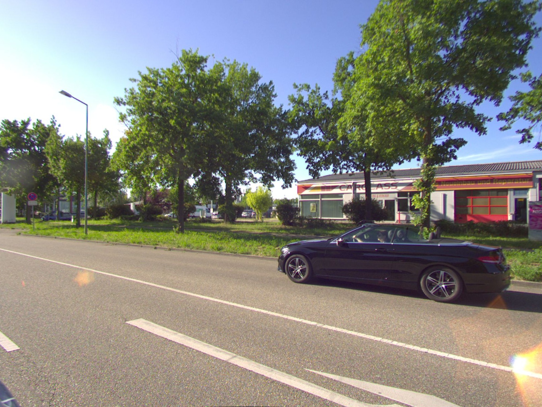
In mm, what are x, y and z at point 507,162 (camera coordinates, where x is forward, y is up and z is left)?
(32735, 3698, -21773)

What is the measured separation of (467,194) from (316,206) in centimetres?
1347

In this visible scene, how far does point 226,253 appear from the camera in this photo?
13.1 metres

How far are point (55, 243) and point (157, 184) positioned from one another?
21.3 ft

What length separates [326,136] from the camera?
19.8m

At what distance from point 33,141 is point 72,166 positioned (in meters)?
14.3

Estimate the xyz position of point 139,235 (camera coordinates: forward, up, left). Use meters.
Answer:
(19.73, -1.87, 7.86)

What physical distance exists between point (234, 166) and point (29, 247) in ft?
34.8

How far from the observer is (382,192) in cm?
3151

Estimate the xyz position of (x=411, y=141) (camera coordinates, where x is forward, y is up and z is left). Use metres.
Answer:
(13.69, 2.35, -5.49)

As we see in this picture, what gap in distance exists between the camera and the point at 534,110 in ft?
55.6

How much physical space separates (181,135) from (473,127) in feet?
38.2

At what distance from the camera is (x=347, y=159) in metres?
18.9

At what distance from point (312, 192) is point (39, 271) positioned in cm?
2908

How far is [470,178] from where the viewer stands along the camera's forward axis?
2768 centimetres

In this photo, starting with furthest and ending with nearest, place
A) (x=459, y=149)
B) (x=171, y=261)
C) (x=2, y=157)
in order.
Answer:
1. (x=2, y=157)
2. (x=459, y=149)
3. (x=171, y=261)

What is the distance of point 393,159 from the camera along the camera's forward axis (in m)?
17.0

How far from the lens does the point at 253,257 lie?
12.1m

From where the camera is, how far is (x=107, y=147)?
85.3 feet

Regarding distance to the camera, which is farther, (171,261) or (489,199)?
(489,199)

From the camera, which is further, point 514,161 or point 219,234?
point 514,161

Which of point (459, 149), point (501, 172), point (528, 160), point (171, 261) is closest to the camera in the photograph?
point (171, 261)

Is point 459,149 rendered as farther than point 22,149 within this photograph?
No
